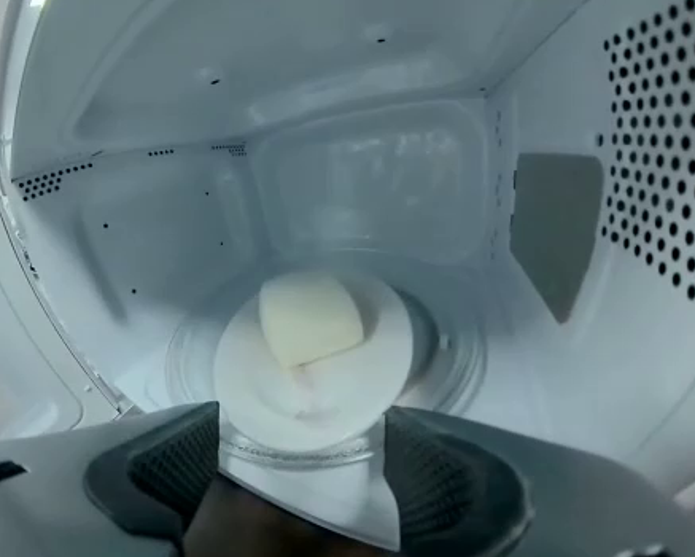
farther item, the pale yellow bun at pixel column 310, row 315 vs the surface at column 159, row 352 = surface at column 159, row 352
the white dish at pixel column 314, row 392 distance from viewpoint (mm) = 120
deeper object, the surface at column 382, row 214 vs the surface at column 320, row 74 = surface at column 382, row 214
